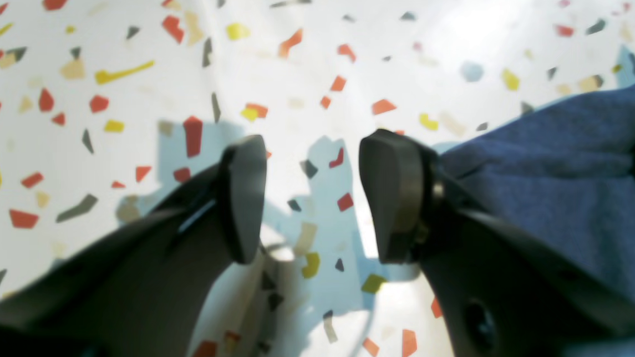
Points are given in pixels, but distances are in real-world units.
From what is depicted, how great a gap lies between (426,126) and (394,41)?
0.05m

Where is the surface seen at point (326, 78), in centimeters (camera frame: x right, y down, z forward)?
(0.5, -5.4, 16.3)

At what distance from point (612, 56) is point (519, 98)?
2.76 inches

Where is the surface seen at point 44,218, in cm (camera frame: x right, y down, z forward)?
(-13.1, 1.9, 14.8)

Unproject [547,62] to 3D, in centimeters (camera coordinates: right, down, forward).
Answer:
(13.5, -6.8, 17.1)

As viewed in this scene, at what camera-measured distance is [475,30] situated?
0.17 meters

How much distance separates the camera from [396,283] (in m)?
0.15

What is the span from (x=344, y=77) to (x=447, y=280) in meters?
0.12

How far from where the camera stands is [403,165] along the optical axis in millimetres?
81

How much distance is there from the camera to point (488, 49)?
17.0 centimetres

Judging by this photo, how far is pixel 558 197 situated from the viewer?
0.15 metres

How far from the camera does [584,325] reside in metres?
0.04

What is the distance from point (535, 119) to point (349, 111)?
0.337ft

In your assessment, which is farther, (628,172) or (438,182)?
(628,172)

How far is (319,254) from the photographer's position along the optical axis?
0.15 meters

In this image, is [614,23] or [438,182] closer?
[438,182]

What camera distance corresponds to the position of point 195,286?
0.08 meters

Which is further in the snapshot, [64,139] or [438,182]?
[64,139]

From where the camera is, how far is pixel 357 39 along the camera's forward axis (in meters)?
0.17

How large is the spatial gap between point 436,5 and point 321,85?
0.09 meters

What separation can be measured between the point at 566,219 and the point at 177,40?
8.91 inches
